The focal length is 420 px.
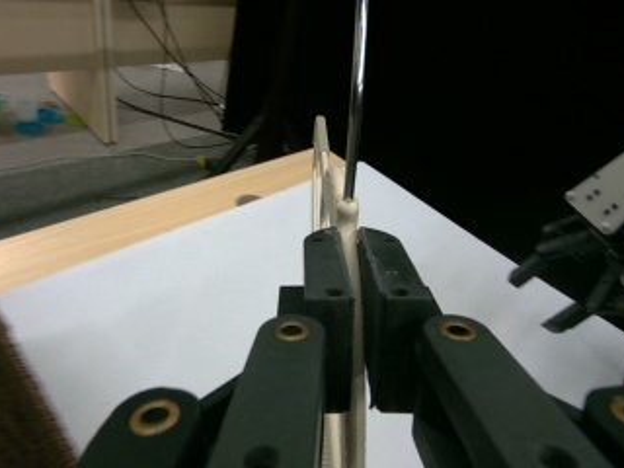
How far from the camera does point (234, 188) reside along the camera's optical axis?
0.65 m

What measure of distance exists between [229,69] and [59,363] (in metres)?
1.34

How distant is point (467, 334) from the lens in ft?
0.23

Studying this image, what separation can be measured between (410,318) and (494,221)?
115.8cm

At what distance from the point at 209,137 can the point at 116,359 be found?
66.17 inches

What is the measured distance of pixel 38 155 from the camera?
62.02 inches

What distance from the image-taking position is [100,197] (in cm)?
147.7

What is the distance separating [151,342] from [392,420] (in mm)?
243

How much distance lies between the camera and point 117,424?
5.4 centimetres

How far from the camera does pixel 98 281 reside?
444 millimetres

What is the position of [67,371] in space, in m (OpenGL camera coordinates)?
(-0.213, -0.120, -0.367)

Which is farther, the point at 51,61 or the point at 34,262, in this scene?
the point at 51,61

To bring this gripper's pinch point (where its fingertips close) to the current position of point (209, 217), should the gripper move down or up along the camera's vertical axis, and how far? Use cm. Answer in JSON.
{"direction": "up", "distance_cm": 2.9}

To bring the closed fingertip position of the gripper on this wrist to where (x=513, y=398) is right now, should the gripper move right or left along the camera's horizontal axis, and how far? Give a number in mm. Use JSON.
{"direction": "right", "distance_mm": 16}

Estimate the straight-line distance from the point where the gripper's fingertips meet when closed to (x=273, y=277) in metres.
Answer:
0.40

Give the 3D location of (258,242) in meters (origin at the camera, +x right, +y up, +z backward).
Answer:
(-0.069, -0.011, -0.546)

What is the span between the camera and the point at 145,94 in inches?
82.26

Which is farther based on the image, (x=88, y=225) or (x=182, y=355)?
(x=88, y=225)

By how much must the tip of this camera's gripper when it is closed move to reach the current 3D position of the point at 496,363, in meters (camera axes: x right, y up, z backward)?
(0.017, -0.012, 0.051)

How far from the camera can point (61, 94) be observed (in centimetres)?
184.3

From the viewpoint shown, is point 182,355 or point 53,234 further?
point 53,234

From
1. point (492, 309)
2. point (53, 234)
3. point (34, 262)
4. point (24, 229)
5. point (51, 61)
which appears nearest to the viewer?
point (34, 262)

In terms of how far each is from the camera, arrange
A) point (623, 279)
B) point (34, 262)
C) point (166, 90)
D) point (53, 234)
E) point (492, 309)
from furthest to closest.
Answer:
point (166, 90) > point (492, 309) > point (53, 234) > point (34, 262) > point (623, 279)

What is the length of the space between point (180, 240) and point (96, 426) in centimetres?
23.0

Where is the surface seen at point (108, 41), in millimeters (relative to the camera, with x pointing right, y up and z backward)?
(-713, 672, -1473)

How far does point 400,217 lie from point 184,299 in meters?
0.36

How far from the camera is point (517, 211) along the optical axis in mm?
1082
